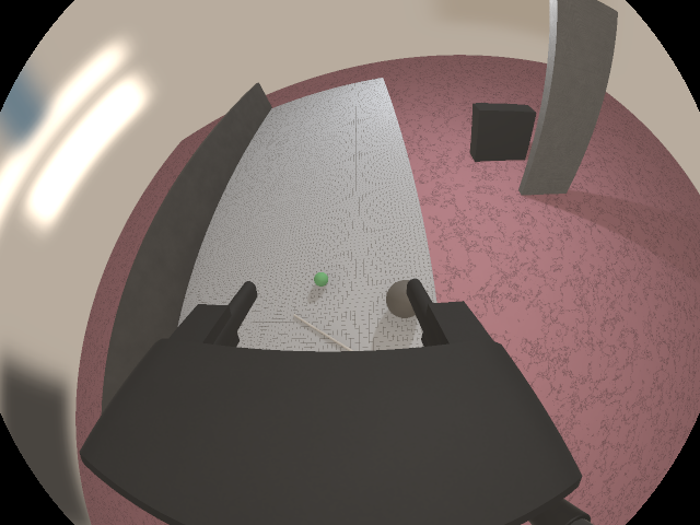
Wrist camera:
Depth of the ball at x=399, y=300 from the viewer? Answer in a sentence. The estimated depth of the ball at x=399, y=300 from the camera is 35.4 centimetres.
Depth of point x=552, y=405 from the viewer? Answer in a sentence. The estimated depth of point x=552, y=405 from the camera is 61.0 centimetres.
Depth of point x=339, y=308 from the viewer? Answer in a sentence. The estimated depth of point x=339, y=308 from the camera is 44.0 centimetres.
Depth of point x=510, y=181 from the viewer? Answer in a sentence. The estimated depth of point x=510, y=181 from the camera is 120.3 centimetres.
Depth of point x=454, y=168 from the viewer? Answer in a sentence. The estimated depth of point x=454, y=168 from the camera is 136.1 centimetres.
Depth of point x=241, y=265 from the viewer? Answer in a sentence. The estimated depth of point x=241, y=265 from the camera is 56.8 centimetres.
